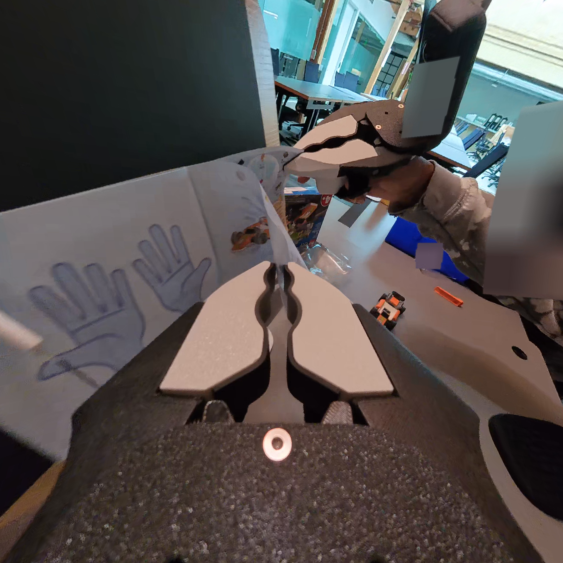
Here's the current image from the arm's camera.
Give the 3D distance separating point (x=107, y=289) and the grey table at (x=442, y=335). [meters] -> I get 0.609 meters.
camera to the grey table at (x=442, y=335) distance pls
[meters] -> Maybe 0.521 meters.
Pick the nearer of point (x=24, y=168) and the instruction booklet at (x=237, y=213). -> Point (x=24, y=168) sits closer.
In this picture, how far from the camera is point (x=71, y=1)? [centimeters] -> Looks like 9.4 centimeters.
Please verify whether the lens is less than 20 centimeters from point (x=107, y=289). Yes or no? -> yes
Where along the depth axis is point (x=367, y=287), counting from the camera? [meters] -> Depth: 0.571 meters.
